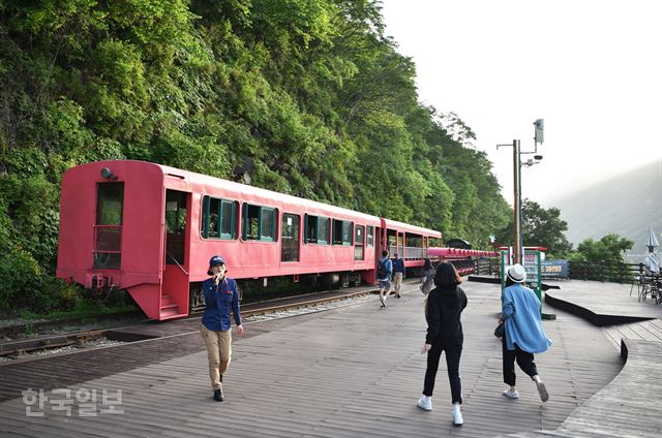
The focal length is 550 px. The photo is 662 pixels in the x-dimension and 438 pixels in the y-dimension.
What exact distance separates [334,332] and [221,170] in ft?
35.1

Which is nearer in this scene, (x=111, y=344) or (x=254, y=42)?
(x=111, y=344)

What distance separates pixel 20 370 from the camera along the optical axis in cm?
666

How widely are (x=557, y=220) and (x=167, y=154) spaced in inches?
1855

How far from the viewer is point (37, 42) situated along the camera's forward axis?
16094 mm

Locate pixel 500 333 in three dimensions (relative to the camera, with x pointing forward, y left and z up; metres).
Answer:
(6.08, -1.85, -1.25)

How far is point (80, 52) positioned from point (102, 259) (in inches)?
345

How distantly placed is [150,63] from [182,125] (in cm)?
244

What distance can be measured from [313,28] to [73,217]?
20.7 m

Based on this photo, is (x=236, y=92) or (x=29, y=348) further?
(x=236, y=92)

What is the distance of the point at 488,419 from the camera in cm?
509

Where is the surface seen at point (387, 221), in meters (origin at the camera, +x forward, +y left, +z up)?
(25.62, -2.60, -0.12)

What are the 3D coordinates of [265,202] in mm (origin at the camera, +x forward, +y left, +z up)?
(14430, 1708, 417)

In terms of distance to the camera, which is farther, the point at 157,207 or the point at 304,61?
the point at 304,61

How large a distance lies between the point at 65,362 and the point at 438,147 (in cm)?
5806

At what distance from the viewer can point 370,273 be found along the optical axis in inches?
967

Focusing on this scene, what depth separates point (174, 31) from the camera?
1725 cm

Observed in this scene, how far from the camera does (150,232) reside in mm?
10633

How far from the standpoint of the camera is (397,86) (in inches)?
1508

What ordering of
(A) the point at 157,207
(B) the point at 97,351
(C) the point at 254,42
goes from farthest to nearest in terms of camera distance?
1. (C) the point at 254,42
2. (A) the point at 157,207
3. (B) the point at 97,351

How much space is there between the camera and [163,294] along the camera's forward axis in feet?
36.8

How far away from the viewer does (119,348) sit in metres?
8.16

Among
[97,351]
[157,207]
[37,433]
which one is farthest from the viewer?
[157,207]
